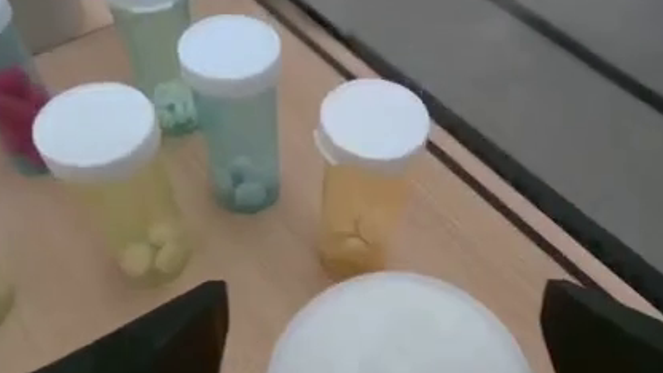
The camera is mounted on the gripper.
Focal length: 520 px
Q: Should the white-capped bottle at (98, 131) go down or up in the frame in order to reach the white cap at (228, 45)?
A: up
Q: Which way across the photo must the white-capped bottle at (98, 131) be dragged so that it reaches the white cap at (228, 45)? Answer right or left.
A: right
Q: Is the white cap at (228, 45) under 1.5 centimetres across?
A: No
